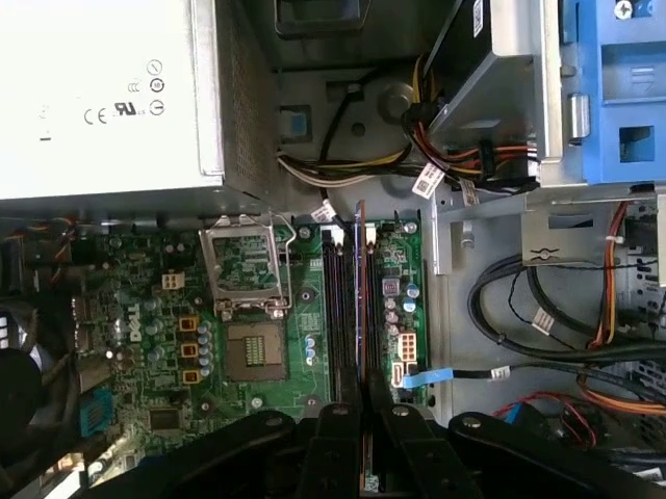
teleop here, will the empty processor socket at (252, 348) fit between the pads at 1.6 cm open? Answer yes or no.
No
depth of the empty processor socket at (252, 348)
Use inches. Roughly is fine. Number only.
11
